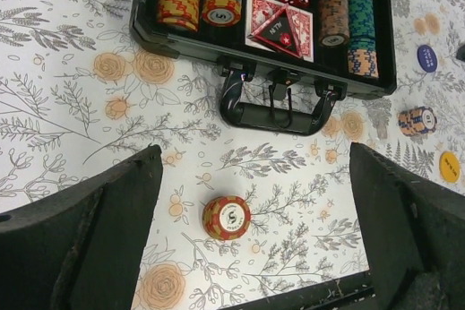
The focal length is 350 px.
Q1. Must the jaws be moved left so they line up with the case handle? Format: JSON
A1. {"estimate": false}

Q2. What is the remaining forward travel for the fingers to reach the case handle in cm? Format: JSON
A2. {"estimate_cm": 15.9}

